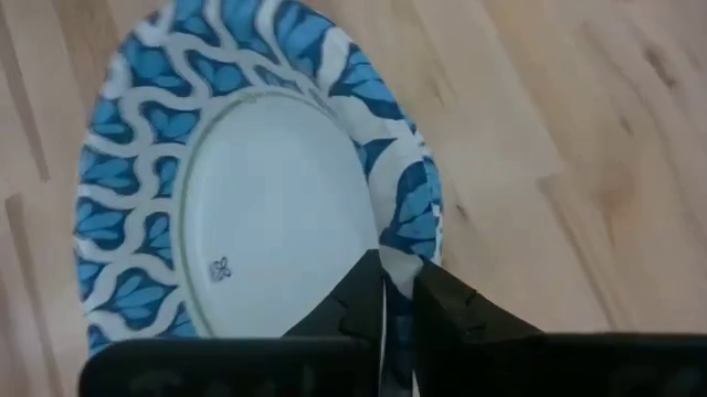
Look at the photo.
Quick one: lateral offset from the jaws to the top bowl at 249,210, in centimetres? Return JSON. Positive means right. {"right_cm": -5.9}
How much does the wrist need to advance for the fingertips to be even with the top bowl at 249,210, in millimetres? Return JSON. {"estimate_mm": 58}
